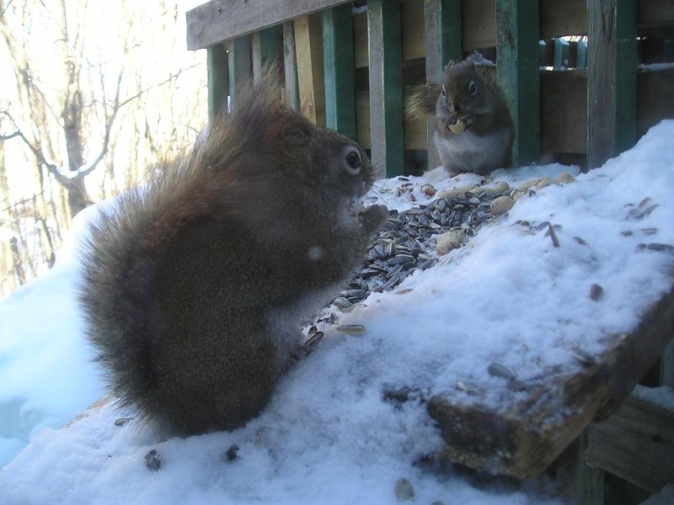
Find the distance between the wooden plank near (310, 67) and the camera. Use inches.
Roughly 90.3 in.
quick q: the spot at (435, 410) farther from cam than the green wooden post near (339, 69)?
No.
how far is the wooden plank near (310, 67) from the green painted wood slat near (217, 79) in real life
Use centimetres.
Roughly 40.0 cm.
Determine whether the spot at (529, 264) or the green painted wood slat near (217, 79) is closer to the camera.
The spot at (529, 264).
